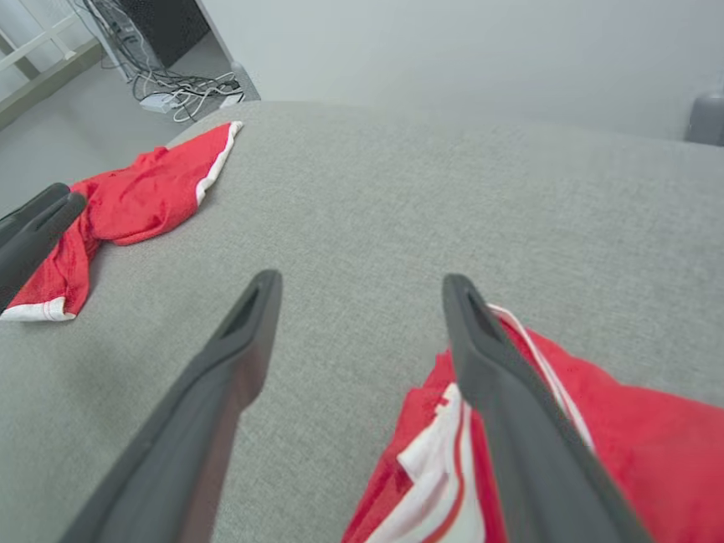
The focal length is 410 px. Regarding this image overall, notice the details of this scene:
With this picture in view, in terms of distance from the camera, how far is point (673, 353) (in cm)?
19.8

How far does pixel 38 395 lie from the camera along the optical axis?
1.080 ft

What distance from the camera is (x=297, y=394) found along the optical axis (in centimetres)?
24.7

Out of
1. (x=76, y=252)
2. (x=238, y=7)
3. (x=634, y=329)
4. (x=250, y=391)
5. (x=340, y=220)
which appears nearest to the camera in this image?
(x=250, y=391)

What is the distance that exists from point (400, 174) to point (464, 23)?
1.276ft

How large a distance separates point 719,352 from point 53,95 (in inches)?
134.36

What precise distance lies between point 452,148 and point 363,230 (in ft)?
0.403

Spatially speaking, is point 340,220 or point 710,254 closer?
point 710,254

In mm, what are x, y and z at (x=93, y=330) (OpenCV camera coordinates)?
(-228, 50, 350)

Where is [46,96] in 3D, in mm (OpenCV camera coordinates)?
(-2013, -1116, 2557)

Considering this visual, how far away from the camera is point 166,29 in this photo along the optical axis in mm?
1933

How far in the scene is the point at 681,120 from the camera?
515mm

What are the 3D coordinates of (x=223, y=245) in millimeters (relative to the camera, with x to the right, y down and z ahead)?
(-119, -23, 358)

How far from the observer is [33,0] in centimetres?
223.4

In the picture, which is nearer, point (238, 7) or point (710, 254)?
point (710, 254)

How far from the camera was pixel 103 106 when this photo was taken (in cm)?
214.1

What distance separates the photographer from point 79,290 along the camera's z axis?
380mm

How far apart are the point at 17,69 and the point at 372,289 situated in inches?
130.91

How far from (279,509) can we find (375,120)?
37.4cm

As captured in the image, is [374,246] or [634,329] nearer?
[634,329]

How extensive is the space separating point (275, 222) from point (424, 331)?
17.7 cm

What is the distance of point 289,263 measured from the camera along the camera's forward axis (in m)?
0.318

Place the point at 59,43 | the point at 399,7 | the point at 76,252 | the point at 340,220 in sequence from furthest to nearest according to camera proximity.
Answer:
1. the point at 59,43
2. the point at 399,7
3. the point at 76,252
4. the point at 340,220
